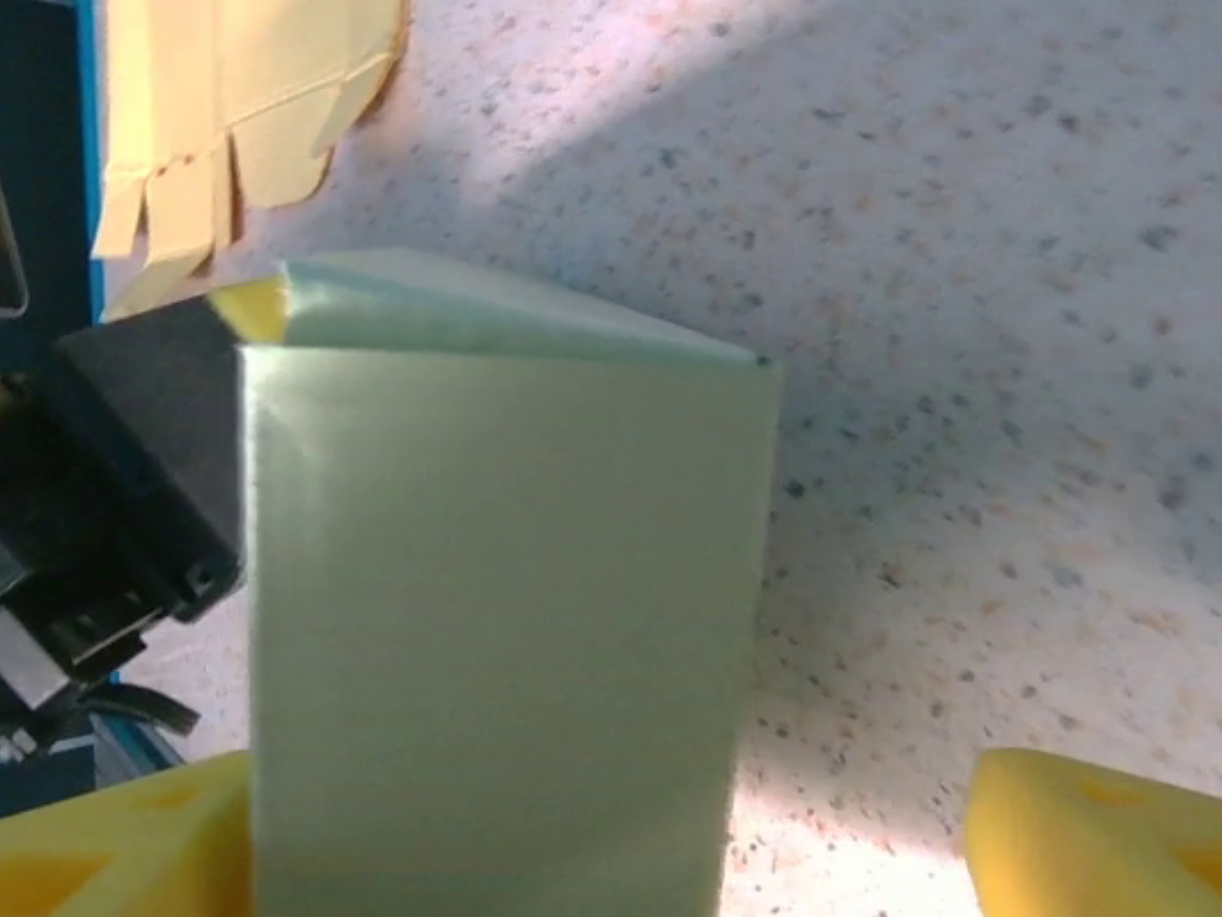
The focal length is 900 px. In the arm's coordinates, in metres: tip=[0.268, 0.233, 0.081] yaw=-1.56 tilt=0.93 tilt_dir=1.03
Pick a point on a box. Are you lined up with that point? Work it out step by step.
Box: pixel (500, 633)
Spot straight below the gripper: (631, 794)
Gap right in the image ≈ 0.013 m (as if seen from straight overhead; perspective puts the point's pixel left of the landing spot)
Gap up in the image ≈ 0.022 m
Image right, in the arm's axes = (cos(yaw), sin(yaw)) = (cos(-1.56), sin(-1.56)) = (0.011, -1.000)
Image up, in the arm's axes = (-sin(yaw), cos(yaw)) = (1.000, 0.011)
Move = gap right * image right + gap up * image up = 0.013 * (0.011, -1.000) + 0.022 * (1.000, 0.011) = (0.022, -0.013) m
Goal = tip + move = (0.268, 0.233) + (0.022, -0.013) = (0.290, 0.220) m
Distance to move = sqrt(0.022^2 + (-0.013)^2) = 0.026 m
Lined up (within 0.02 m)? 0.026 >= 0.02, so no
